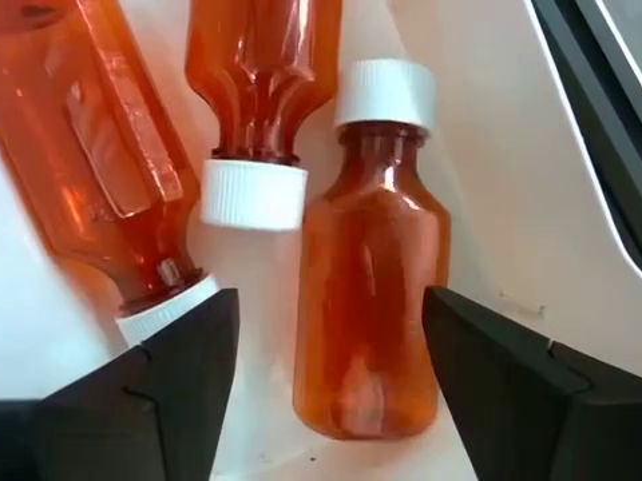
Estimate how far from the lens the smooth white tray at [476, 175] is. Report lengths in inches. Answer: 5.4 inches.
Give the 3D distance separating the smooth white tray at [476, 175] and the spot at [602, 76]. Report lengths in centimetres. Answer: 5.8 centimetres.
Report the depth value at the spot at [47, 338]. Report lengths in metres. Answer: 0.129 metres.
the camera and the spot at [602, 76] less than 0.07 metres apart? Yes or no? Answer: No.
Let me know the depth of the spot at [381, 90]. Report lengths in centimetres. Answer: 11.0 centimetres.
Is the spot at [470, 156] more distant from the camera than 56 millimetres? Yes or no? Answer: Yes.
